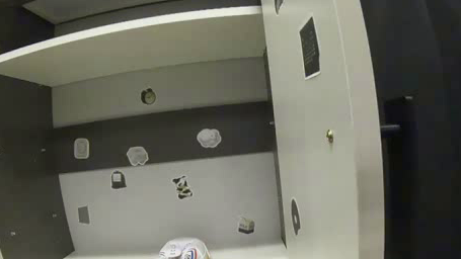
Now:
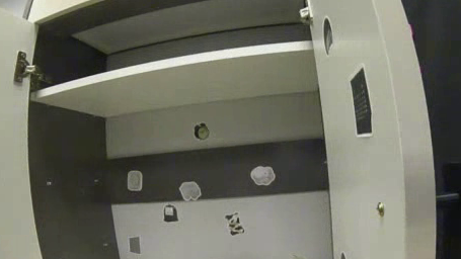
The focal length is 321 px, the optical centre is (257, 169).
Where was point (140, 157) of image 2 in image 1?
[87, 124]
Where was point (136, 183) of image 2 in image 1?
[83, 151]
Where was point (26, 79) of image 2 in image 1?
out of view
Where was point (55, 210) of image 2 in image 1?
[5, 182]
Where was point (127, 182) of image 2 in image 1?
[74, 150]
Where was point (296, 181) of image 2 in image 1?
[242, 143]
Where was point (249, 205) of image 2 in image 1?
[196, 168]
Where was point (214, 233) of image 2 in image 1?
[162, 197]
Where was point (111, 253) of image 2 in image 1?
[61, 224]
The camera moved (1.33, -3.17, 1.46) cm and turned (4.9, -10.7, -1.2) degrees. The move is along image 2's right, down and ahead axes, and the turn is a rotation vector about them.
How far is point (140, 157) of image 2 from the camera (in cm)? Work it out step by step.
In image 1: (87, 124)
Lens distortion: too large to triangulate
Depth by eye ≈ 76.6 cm
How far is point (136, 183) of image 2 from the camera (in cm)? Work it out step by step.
In image 1: (83, 151)
Lens distortion: too large to triangulate
Depth by eye ≈ 76.7 cm
